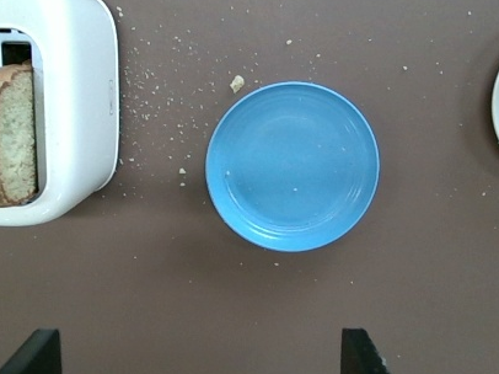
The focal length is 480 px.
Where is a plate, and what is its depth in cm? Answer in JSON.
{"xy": [293, 153], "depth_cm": 55.7}
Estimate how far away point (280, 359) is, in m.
0.615
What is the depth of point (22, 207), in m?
0.414
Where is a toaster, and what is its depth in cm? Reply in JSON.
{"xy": [9, 15], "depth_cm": 38.3}
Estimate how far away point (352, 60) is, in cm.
54.3
